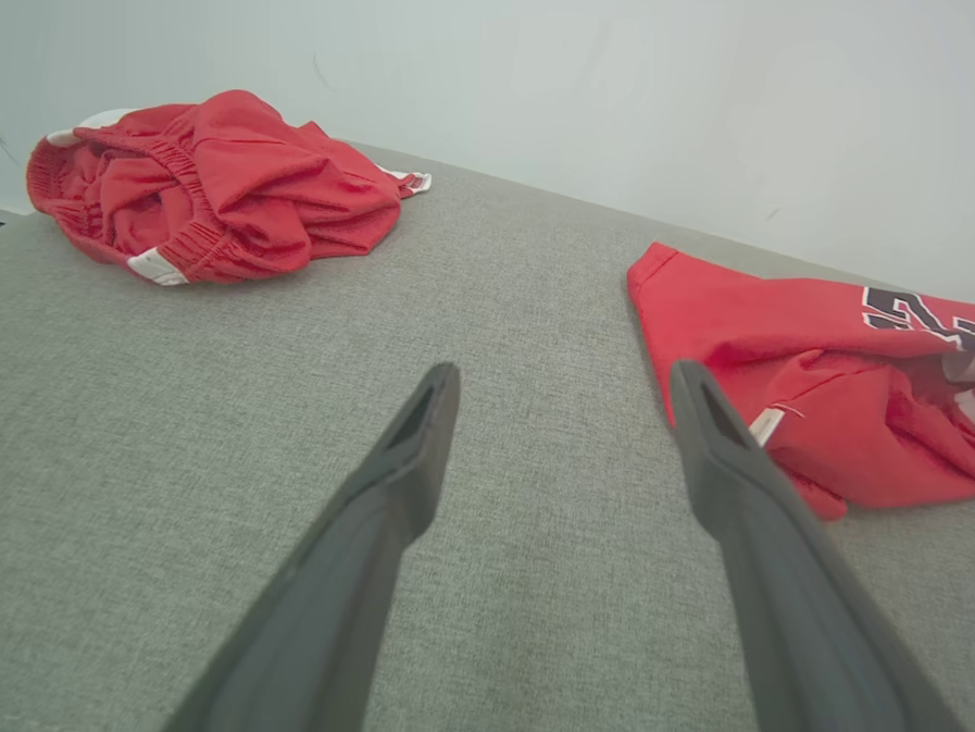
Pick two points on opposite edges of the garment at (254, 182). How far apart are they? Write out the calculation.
Real size: about 17.7 cm
Endpoints: (53, 216), (373, 163)
Size in pixels = sqrt((373 - 53)^2 + (216 - 163)^2) = 324 px
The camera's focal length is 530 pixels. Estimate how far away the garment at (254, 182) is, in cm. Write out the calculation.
Distance from the camera = focal length * real size / size in pixels = 530 * 17.7 / 324 = 29.0 cm
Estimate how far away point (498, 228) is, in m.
0.372
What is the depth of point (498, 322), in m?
0.281
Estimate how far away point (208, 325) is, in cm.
23.8
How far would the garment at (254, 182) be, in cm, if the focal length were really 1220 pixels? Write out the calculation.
Distance from the camera = focal length * real size / size in pixels = 1220 * 17.7 / 324 = 66.6 cm
